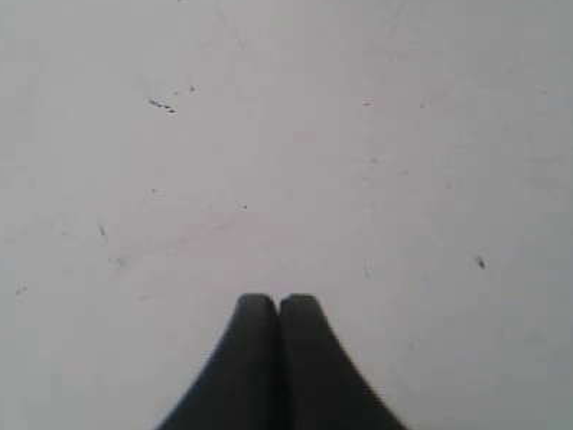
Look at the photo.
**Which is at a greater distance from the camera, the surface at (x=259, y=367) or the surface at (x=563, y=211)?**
The surface at (x=563, y=211) is further.

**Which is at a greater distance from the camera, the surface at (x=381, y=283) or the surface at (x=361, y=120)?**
The surface at (x=361, y=120) is further.

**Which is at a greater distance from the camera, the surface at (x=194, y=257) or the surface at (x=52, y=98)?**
The surface at (x=52, y=98) is further.

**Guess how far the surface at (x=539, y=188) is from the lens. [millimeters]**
It's 302 mm away.

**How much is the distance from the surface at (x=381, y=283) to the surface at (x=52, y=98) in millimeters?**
Roughly 186 mm.

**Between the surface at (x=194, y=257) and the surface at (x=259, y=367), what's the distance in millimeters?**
The distance is about 191 mm.

